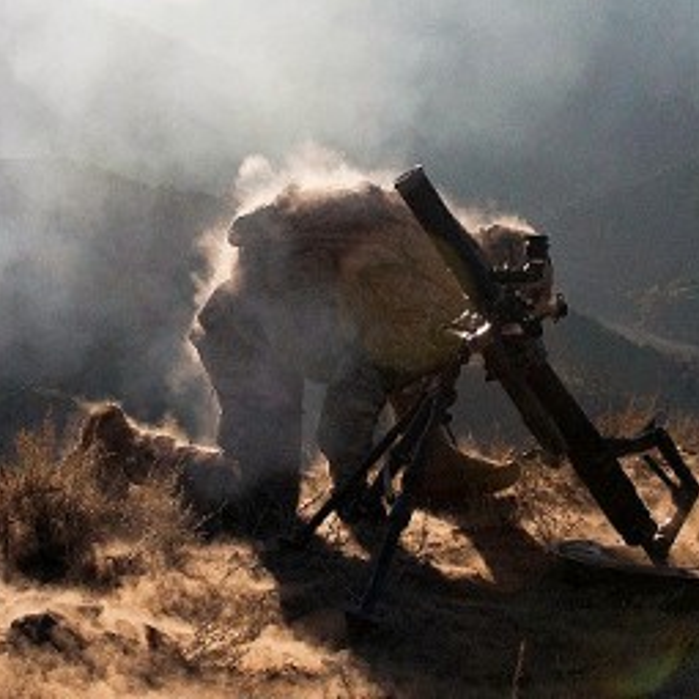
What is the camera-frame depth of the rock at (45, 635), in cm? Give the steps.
Edge pixels: (9, 625), (86, 642)
Real size across the line of sight ≈ 26.1 cm
Size in pixels = √((86 - 9)² + (642 - 625)²) = 79 px
Focal length ≈ 1100 px
Depth = focal length × real size / size in pixels = 1100 × 26.1 / 79 = 363.4 cm
